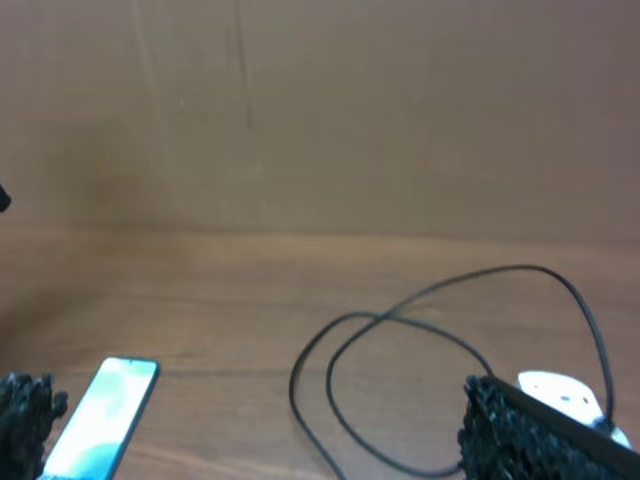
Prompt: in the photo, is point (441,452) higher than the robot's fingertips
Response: No.

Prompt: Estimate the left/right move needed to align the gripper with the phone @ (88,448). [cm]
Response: Estimate: 18.0 centimetres to the left.

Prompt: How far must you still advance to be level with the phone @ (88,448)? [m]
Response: 0.239 metres more.

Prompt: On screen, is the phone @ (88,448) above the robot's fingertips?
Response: No.

